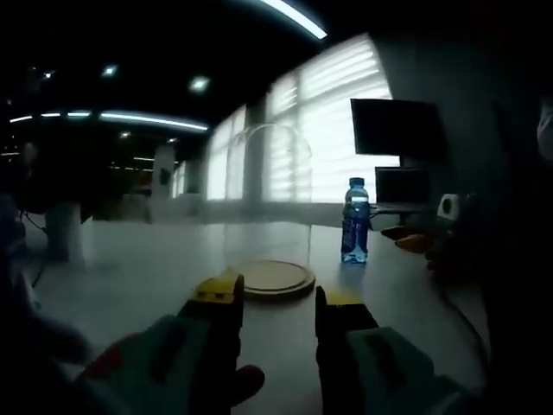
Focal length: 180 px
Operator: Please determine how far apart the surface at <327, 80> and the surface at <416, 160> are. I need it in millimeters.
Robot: Approximately 1380 millimeters.
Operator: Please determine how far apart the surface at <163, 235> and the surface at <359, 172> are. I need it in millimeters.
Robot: Approximately 1474 millimeters.
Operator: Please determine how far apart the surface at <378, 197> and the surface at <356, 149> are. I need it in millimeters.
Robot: Approximately 322 millimeters.
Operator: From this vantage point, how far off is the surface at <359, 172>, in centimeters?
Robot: Approximately 145.8 centimeters.
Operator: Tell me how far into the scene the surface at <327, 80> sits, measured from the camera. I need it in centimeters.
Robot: Approximately 170.2 centimeters.
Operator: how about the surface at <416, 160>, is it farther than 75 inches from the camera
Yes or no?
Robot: No.
